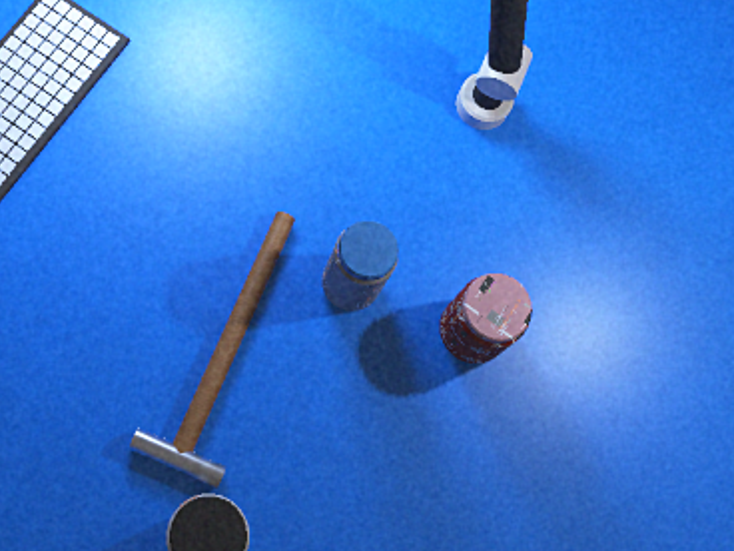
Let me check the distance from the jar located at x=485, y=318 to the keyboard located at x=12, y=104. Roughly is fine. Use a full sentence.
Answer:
Measured point to point, the jar located at x=485, y=318 and the keyboard located at x=12, y=104 are 2 ft apart.
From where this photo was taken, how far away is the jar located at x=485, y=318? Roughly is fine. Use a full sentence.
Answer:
The distance from the camera to the jar located at x=485, y=318 is 4 ft.
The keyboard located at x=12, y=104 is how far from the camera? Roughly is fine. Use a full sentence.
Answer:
The keyboard located at x=12, y=104 sits 5 ft from the camera.
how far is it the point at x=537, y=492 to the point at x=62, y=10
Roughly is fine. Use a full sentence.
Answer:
The distance of the point at x=537, y=492 from the point at x=62, y=10 is about 3 ft.
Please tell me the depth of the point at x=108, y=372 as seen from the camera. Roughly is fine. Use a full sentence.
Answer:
Seen from the camera, the point at x=108, y=372 lies at a depth of 5 ft.
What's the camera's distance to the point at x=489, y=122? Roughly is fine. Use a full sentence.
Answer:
The point at x=489, y=122 sits 5 ft from the camera.
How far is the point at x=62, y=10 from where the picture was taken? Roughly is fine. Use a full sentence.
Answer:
The point at x=62, y=10 appears at a camera distance of 5 ft.
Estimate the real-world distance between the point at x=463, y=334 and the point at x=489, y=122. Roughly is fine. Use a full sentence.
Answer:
The distance of the point at x=463, y=334 from the point at x=489, y=122 is about 1 ft.
